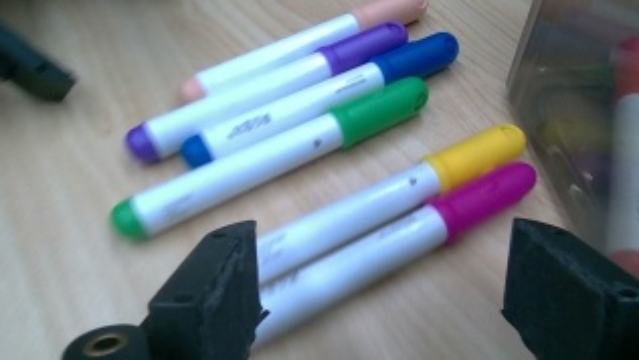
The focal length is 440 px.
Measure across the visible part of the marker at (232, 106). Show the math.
Real size ~ 13.1 cm
Edges: (129, 150), (405, 34)
Size in the image = sqrt((405 - 129)**2 + (150 - 34)**2) = 299 px
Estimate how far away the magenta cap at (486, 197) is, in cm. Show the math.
Real size ~ 1.4 cm
Edges: (478, 179), (495, 214)
Size in the image = sqrt((495 - 478)**2 + (214 - 179)**2) = 39 px
Distance from the camera = focal length * real size / size in the image = 440 * 1.4 / 39 = 15.8 cm
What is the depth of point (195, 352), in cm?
6.7
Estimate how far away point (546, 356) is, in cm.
8.5
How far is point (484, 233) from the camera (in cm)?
16.9
